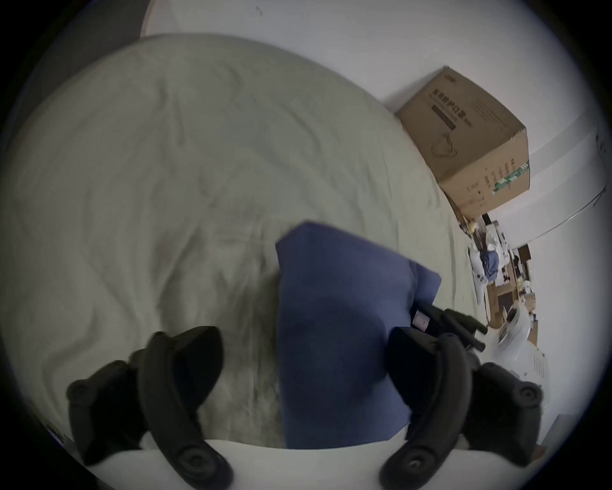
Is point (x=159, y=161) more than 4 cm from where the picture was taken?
Yes.
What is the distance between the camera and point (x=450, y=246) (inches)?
The depth is 14.7 in.
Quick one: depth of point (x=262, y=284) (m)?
About 0.123 m from the camera.
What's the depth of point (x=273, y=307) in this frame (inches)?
4.9 in, roughly.
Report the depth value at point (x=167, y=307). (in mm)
87 mm.
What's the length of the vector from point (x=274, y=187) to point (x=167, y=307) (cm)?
About 12.9 cm apart.
